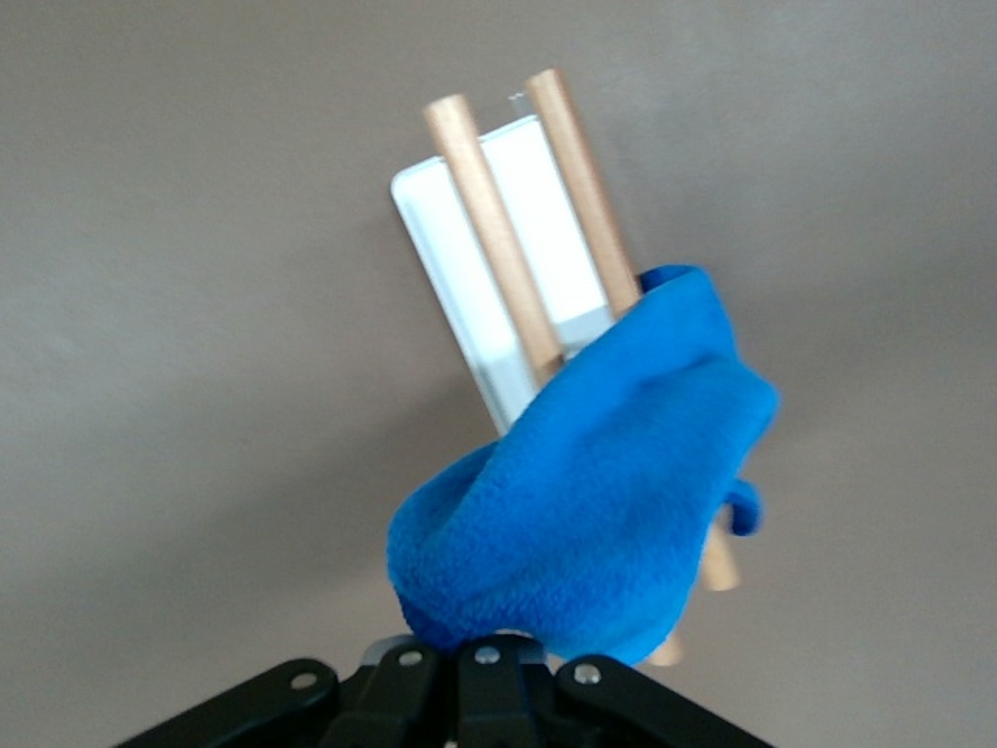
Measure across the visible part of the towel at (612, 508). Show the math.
Actual size ~ 5.9 cm
Edge pixels: (523, 414), (689, 590)
Apparent size = sqrt((689 - 523)**2 + (590 - 414)**2) = 242 px
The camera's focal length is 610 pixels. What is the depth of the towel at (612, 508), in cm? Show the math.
Depth = focal length * actual size / apparent size = 610 * 5.9 / 242 = 14.9 cm
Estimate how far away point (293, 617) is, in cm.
37.6
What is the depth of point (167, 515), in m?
0.357
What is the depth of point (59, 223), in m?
0.322
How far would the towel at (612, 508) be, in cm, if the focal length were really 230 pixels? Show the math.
Depth = focal length * actual size / apparent size = 230 * 5.9 / 242 = 5.6 cm
